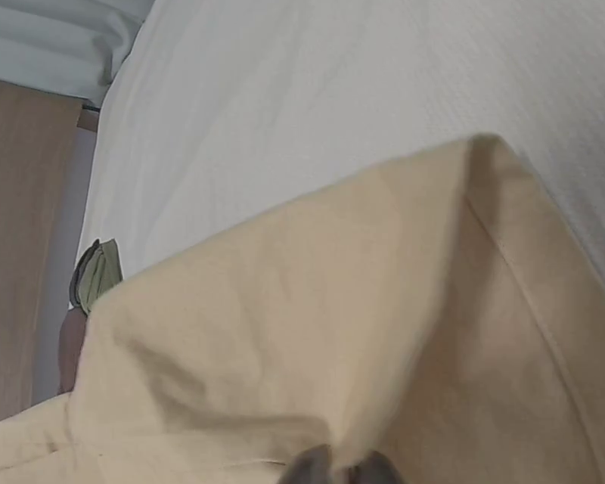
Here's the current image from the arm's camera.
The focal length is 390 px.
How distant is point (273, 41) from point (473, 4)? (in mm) approx 166 mm
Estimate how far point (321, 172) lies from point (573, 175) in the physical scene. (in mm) approx 113 mm
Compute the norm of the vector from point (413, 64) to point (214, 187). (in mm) That's roughly 187 mm.
